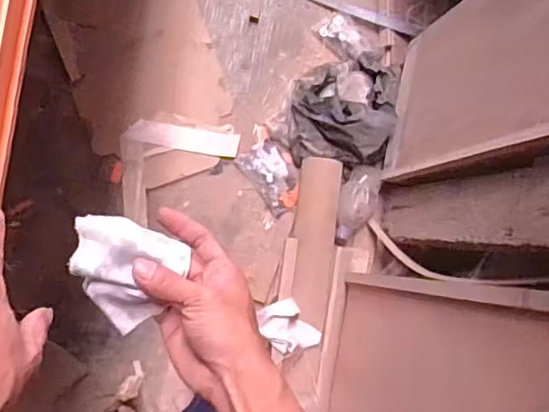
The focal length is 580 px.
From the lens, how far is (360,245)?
1.360 meters

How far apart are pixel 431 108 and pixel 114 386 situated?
0.885m

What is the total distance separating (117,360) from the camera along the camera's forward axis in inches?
49.76

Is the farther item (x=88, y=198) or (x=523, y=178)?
(x=88, y=198)

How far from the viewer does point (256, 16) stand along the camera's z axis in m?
1.361

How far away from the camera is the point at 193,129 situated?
1.331 metres

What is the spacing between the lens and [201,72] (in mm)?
1349

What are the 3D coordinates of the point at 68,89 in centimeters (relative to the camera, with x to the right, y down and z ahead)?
(-45.5, -25.6, 126.7)

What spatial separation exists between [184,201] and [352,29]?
1.826 feet

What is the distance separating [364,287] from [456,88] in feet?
1.491

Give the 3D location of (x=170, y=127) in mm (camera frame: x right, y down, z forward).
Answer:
(-238, -180, 1322)

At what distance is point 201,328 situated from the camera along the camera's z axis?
16.85 inches

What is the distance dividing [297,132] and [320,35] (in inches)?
10.03

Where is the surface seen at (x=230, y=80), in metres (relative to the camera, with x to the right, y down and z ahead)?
(-0.102, -0.292, 1.354)

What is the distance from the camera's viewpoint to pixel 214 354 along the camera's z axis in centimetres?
42.8

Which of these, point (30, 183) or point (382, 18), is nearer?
point (30, 183)

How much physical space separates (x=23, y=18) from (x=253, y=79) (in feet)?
2.984

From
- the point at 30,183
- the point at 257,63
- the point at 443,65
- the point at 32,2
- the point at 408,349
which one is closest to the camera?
the point at 32,2

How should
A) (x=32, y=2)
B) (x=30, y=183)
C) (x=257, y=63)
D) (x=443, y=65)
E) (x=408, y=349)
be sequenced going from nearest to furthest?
(x=32, y=2), (x=408, y=349), (x=443, y=65), (x=30, y=183), (x=257, y=63)

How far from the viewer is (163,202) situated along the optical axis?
4.334 feet

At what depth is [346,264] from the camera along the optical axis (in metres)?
1.316

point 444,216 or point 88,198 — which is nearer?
point 444,216

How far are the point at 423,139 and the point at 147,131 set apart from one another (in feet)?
1.981
